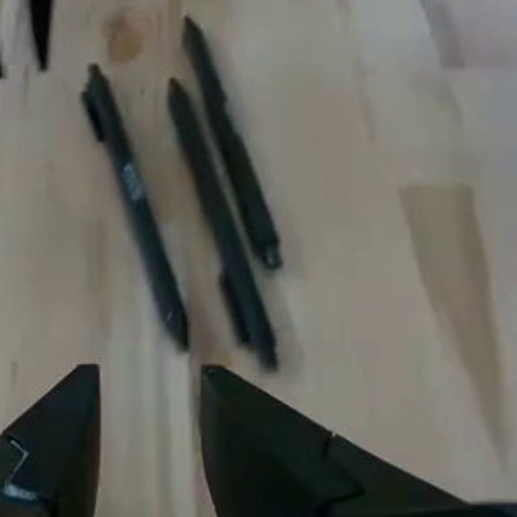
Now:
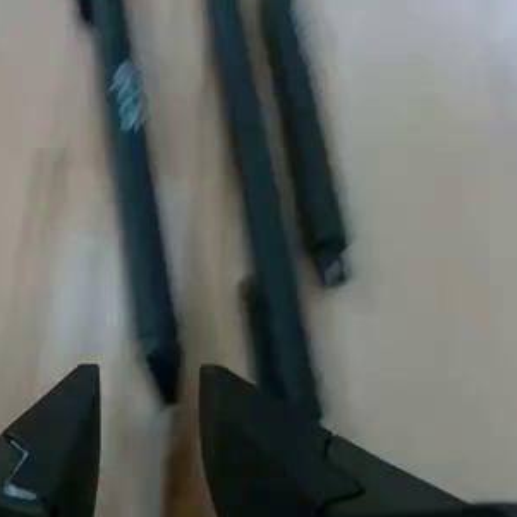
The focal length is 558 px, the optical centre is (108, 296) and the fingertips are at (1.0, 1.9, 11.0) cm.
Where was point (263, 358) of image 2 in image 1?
[237, 317]
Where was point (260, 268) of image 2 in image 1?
[226, 267]
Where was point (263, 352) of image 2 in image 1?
[237, 315]
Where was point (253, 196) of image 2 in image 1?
[217, 222]
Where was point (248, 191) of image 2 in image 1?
[213, 219]
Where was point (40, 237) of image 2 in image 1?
[97, 272]
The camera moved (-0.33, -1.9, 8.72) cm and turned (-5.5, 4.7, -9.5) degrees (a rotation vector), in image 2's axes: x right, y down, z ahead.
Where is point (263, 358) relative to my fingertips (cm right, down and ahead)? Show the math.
Same point in image 1: (237, 317)
Lens distortion: small
Without the rotation = (237, 317) rotated by (5.5, -4.7, 9.5) degrees = (189, 281)
Shift in y = 281 − 358 = -77 px
Pixels from centre = 281 − 296 = -15 px
Depth = (focal length × move down − pixels from centre × move ahead) ÷ shift = (558 × (-1.9) − (-15) × 8.72) ÷ (-77) = (-1060.2 − (-130.8)) ÷ (-77) = -929.4 ÷ (-77) = 12.1 cm
Right of the camera = (x − centre x) × depth ÷ focal length = (263 − 108) × 12.1 ÷ 558 = 3.4 cm
Down from the camera = (y − centre y) × depth ÷ focal length = (358 − 296) × 12.1 ÷ 558 = 1.3 cm
Offset = (right, down, depth) − fingertips = (3.4, 1.3, 12.1) − (1.0, 1.9, 11.0) = (2.4, -0.6, 1.1) cm
Would the fingertips close on that exact spot? maybe
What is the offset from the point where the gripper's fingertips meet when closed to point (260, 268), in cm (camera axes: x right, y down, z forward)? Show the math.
Same point in image 1: (226, 267)
Lens distortion: small
Without the rotation = (226, 267) rotated by (5.5, -4.7, 9.5) degrees = (187, 230)
Shift in x = 187 − 260 = -73 px
Pixels from centre = 187 − 108 = 79 px
Depth = (focal length × move right − pixels from centre × move ahead) ÷ shift = (558 × (-0.33) − 79 × 8.72) ÷ (-73) = (-184.14 − 688.88) ÷ (-73) = -873.02 ÷ (-73) = 12.0 cm
Right of the camera = (x − centre x) × depth ÷ focal length = (260 − 108) × 12.0 ÷ 558 = 3.3 cm
Down from the camera = (y − centre y) × depth ÷ focal length = (268 − 296) × 12.0 ÷ 558 = -0.6 cm
Offset = (right, down, depth) − fingertips = (3.3, -0.6, 12.0) − (1.0, 1.9, 11.0) = (2.3, -2.5, 1.0) cm
Would the fingertips close on that exact spot? no
